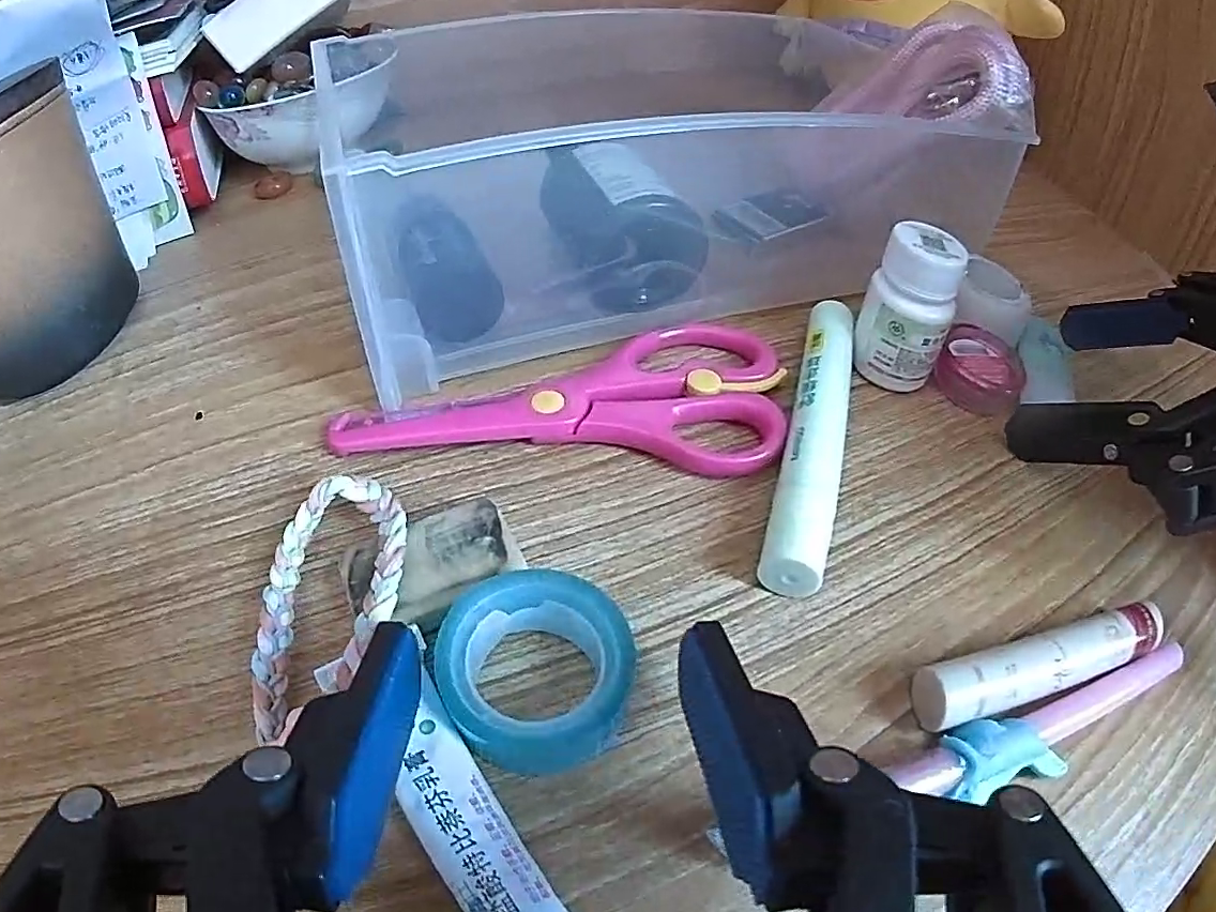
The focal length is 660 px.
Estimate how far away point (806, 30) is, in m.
0.28
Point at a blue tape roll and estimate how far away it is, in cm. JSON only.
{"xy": [528, 601], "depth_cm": 13.3}
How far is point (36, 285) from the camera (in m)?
0.17
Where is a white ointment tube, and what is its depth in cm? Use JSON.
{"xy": [807, 489], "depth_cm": 14.9}
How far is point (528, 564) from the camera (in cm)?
15.5
